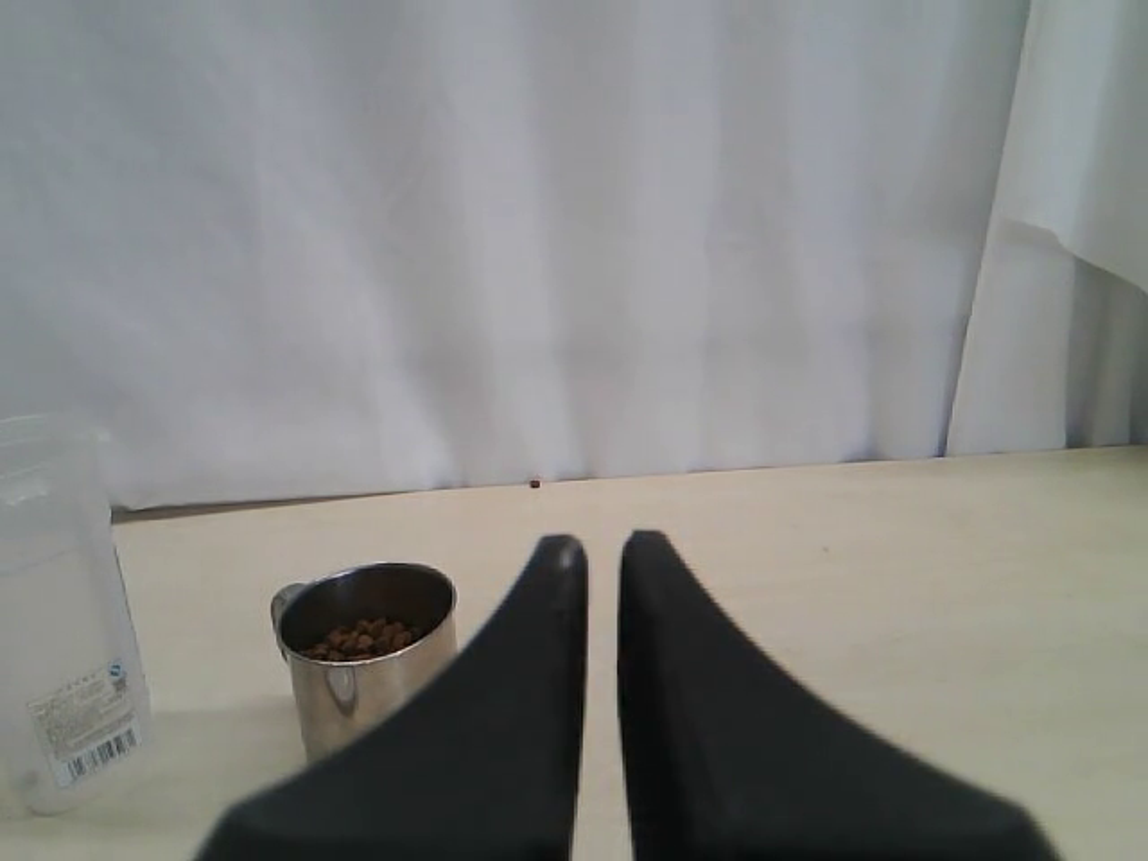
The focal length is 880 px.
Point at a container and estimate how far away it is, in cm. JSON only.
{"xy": [74, 691], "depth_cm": 40.0}
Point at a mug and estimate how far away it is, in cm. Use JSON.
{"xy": [345, 698], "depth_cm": 38.8}
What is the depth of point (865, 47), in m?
0.638
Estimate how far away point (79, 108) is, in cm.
60.7
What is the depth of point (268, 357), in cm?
67.5
